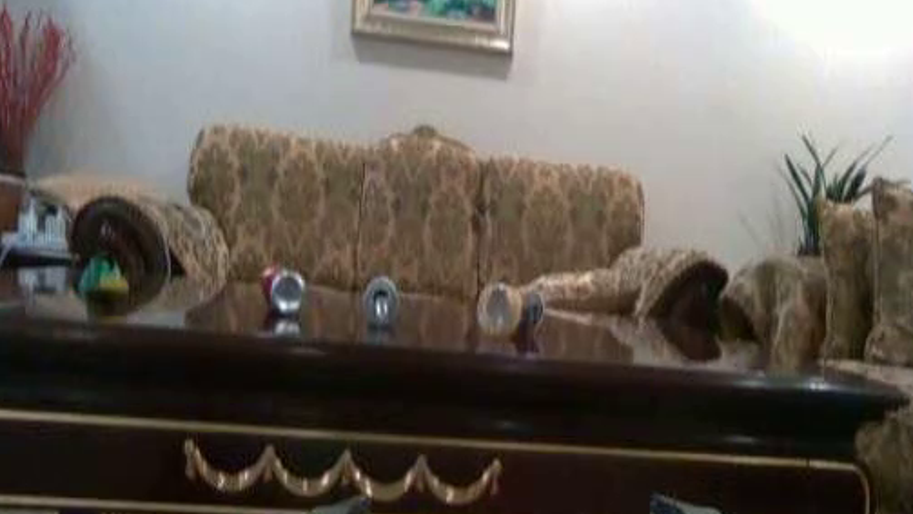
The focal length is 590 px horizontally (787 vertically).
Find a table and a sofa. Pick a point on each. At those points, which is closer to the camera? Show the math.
Table: at (440, 373), depth ≈ 85.8 cm
Sofa: at (422, 220), depth ≈ 266.0 cm
Depths: 85.8 < 266.0
Answer: table
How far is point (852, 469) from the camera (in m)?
0.954
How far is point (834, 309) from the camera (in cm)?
176.5
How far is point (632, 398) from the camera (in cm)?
89.6
